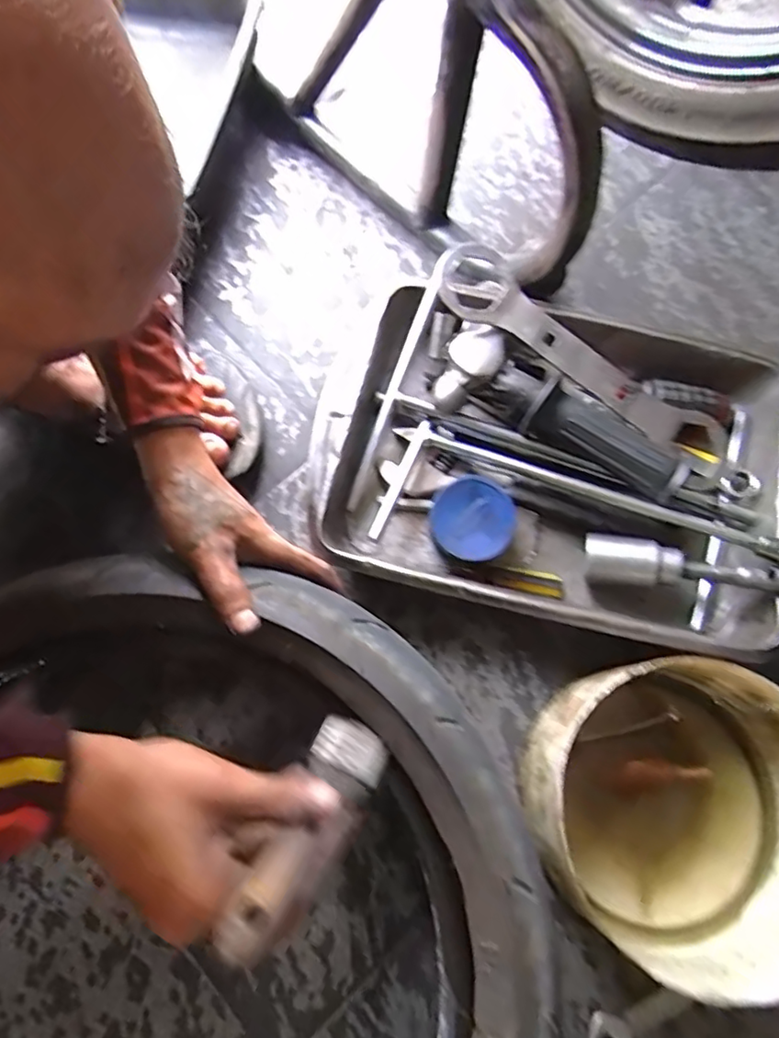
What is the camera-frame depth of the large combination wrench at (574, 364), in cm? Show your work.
Edge pixels: (443, 262), (724, 450)
Real size across the view ≈ 26.3 cm
Apparent size = √((724 - 443)² + (450 - 262)²) = 338 px
Focal length ≈ 590 px
Distance from the camera = focal length × real size / apparent size = 590 × 26.3 / 338 = 45.9 cm
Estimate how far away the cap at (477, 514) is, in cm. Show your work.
Edge pixels: (428, 519), (516, 519)
Real size across the view ≈ 6.4 cm
Apparent size = 516 - 428 = 88 px
Distance from the camera = focal length × real size / apparent size = 590 × 6.4 / 88 = 42.9 cm
